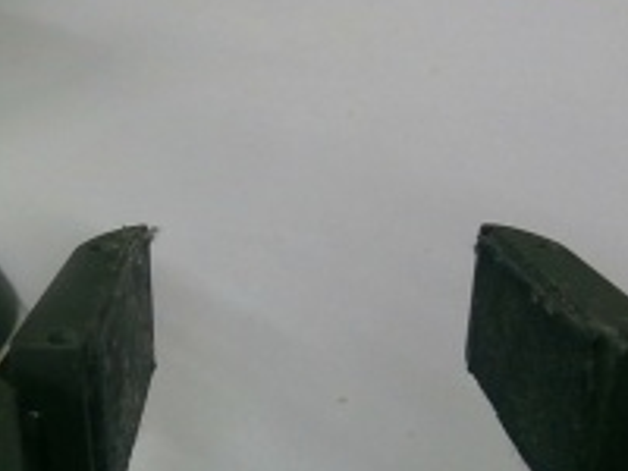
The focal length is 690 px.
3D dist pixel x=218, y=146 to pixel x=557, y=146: 13.6 centimeters.
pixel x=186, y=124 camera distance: 30.8 centimeters.
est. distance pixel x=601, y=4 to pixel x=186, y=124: 19.5 centimeters.
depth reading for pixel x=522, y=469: 18.9 centimeters.
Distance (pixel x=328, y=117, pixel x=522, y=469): 16.5 centimeters.
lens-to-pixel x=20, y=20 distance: 39.1 centimeters.
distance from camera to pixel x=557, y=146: 26.6 centimeters.
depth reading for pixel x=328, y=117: 29.6 centimeters.
